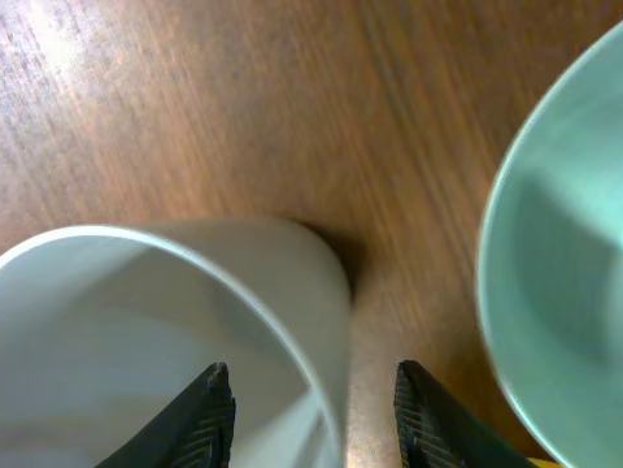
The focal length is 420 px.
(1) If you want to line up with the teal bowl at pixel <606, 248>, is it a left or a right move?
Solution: Right, I think.
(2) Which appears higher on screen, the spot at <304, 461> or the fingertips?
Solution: In the camera image, the fingertips appear higher than the spot at <304, 461>.
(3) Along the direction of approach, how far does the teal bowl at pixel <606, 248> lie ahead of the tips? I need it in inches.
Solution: Approximately 1.7 inches.
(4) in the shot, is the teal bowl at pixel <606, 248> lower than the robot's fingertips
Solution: No.
